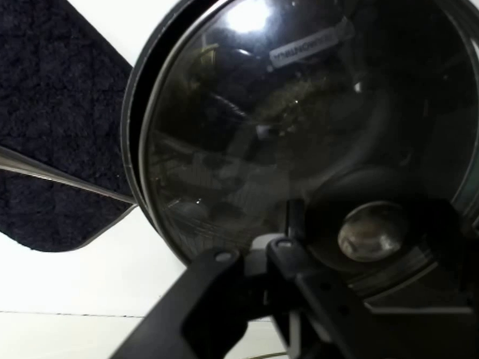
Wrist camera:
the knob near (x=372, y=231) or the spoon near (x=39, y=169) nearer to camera The knob
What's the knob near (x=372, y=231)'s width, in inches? Approximately 1.2in
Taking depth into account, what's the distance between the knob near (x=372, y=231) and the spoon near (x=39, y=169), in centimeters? Approximately 25.2cm
